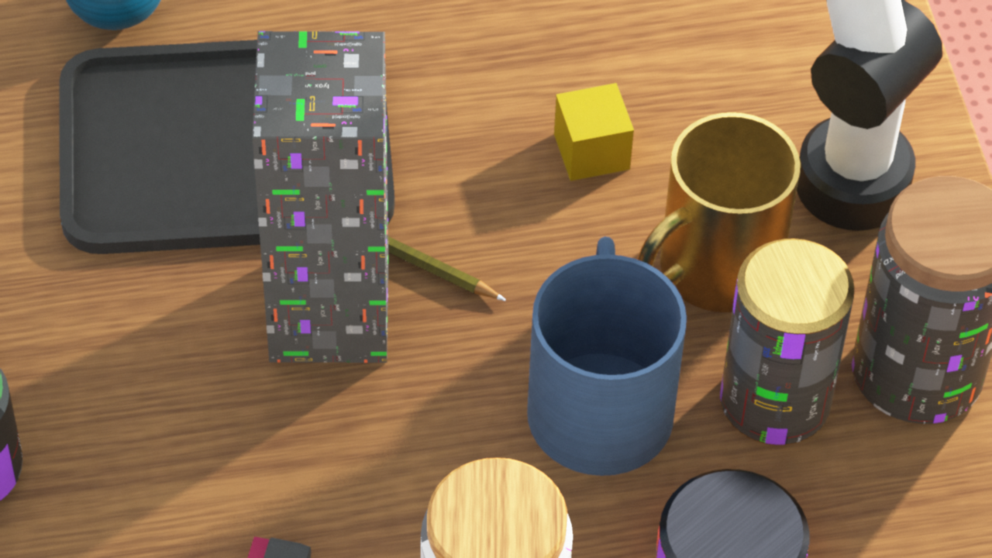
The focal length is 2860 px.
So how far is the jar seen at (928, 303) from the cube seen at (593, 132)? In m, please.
0.27 m
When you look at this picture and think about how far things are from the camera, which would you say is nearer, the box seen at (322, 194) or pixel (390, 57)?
the box seen at (322, 194)
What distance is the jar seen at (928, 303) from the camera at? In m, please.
1.59 m
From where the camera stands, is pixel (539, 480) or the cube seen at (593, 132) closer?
pixel (539, 480)
